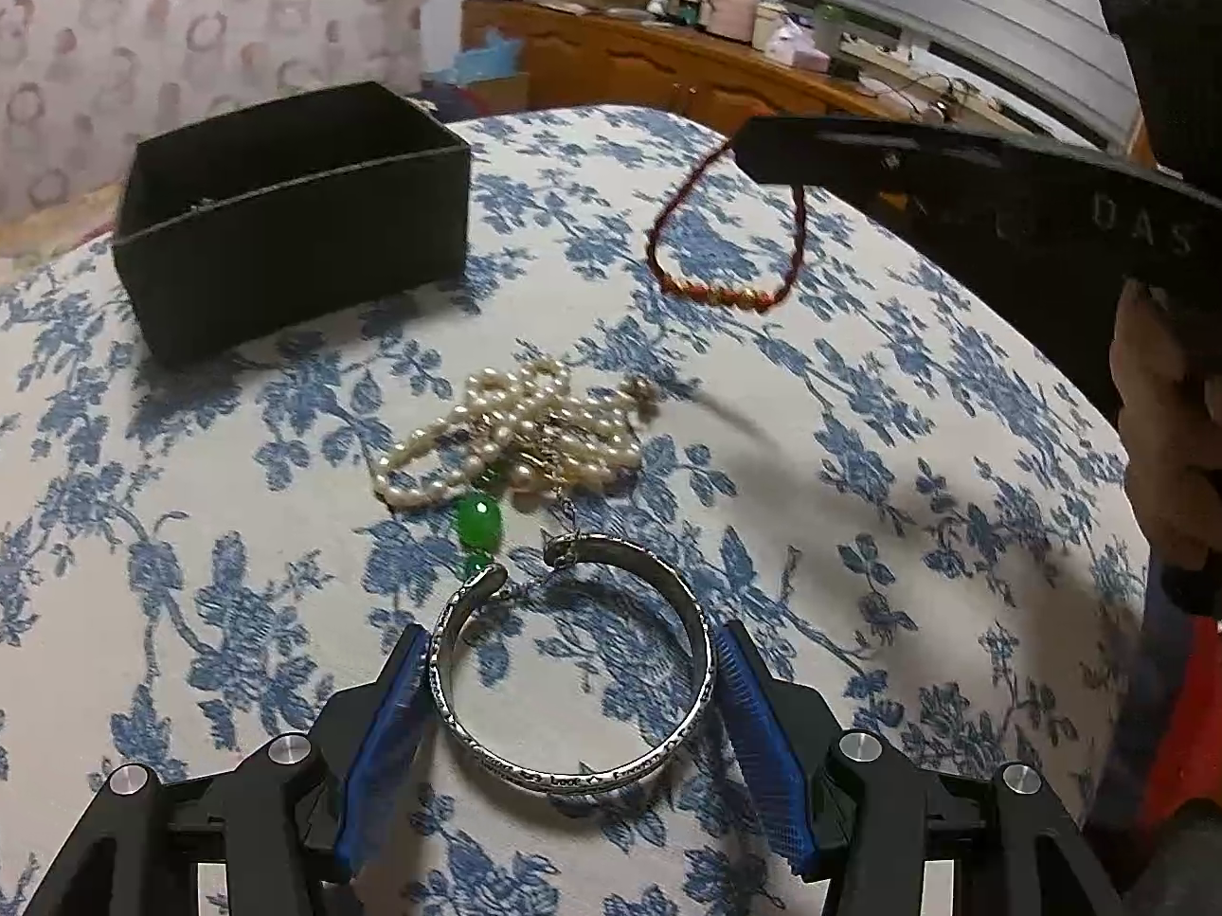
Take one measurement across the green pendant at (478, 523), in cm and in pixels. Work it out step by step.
Actual span ≈ 1.5 cm
Edge pixels: (478, 492), (478, 550)
Span in pixels = 550 - 492 = 58 px
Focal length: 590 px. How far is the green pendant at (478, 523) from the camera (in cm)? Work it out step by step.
Depth = focal length · actual span / span in pixels = 590 · 1.5 / 58 = 15.3 cm
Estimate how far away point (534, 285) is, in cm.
22.3
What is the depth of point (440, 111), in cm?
114.7
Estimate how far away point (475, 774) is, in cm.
11.5
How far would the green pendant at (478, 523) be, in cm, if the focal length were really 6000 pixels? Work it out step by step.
Depth = focal length · actual span / span in pixels = 6000 · 1.5 / 58 = 155.2 cm
